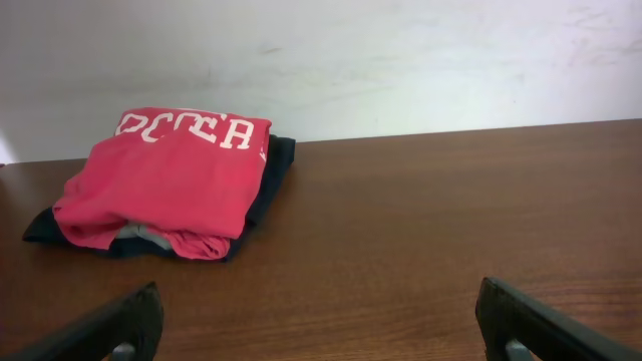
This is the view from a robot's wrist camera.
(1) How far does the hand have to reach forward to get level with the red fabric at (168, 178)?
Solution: Something like 23.7cm.
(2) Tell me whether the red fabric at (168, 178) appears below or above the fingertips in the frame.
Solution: The red fabric at (168, 178) appears above the fingertips in the frame.
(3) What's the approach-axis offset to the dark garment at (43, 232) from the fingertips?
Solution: 24.9cm from the fingertips.
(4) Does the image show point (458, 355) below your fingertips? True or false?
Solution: True.
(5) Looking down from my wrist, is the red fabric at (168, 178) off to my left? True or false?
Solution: true
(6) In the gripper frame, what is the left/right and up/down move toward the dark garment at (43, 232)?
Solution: Go 33.4cm left and 15.3cm down.
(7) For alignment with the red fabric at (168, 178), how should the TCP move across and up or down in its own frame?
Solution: It's 16.2cm left and 7.6cm down.
